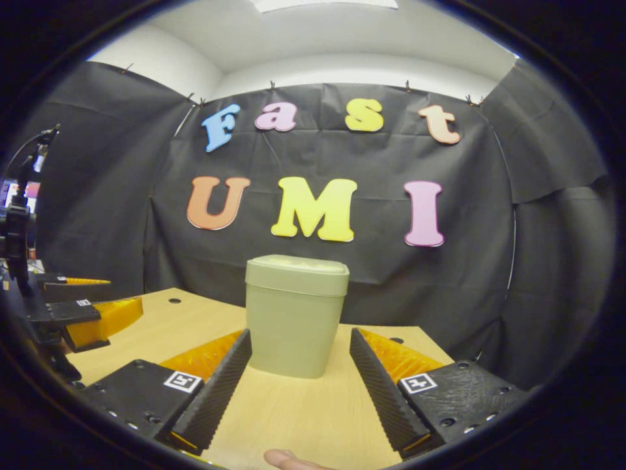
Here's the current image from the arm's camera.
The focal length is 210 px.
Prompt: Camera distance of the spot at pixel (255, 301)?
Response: 36.8 cm

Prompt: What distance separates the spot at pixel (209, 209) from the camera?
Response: 90.5 cm

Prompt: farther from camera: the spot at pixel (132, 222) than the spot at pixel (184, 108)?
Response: no

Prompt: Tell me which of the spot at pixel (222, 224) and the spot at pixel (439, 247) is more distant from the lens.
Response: the spot at pixel (222, 224)

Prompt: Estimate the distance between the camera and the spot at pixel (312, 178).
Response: 90.7 cm

